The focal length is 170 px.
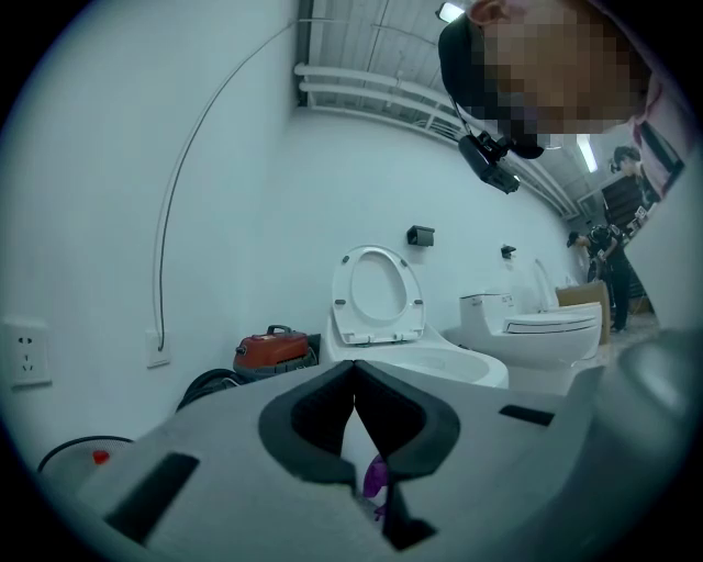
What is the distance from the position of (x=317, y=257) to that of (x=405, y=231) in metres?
0.663

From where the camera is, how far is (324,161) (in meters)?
1.171

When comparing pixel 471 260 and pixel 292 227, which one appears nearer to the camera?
pixel 292 227

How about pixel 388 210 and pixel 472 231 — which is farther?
pixel 472 231

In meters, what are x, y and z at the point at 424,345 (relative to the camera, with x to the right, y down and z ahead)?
(0.257, 0.235, 0.539)

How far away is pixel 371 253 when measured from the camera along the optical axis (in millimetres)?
723

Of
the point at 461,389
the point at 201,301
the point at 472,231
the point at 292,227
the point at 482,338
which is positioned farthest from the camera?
the point at 472,231

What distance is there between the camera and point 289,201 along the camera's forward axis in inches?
41.16

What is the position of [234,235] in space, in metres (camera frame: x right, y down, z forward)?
(-0.569, -0.212, 0.696)

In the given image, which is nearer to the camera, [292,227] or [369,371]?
[369,371]

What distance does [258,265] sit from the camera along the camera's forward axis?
0.927 meters

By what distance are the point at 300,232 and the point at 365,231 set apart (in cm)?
42.9

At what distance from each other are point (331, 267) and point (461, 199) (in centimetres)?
145.7

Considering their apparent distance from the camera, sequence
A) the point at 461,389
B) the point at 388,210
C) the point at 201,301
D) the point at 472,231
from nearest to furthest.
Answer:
the point at 461,389 < the point at 201,301 < the point at 388,210 < the point at 472,231

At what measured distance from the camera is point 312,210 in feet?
3.488

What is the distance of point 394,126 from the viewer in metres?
1.476

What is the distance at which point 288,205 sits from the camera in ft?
3.406

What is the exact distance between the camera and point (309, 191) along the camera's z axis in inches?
42.85

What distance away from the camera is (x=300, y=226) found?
1024mm

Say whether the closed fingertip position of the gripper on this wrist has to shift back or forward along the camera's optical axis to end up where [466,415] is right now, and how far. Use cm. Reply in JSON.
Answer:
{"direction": "back", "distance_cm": 6.5}

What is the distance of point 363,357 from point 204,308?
596 millimetres

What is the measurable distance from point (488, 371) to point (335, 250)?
94.3 centimetres

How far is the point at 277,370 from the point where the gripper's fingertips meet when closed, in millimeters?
505

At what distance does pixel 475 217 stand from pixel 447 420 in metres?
1.880

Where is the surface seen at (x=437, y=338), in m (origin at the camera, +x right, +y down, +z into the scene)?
(0.312, 0.217, 0.547)

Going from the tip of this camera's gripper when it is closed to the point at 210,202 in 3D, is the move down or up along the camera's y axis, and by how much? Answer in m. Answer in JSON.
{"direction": "up", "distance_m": 0.338}

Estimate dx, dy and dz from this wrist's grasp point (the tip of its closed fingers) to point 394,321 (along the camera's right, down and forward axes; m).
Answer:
(0.151, 0.102, 0.484)
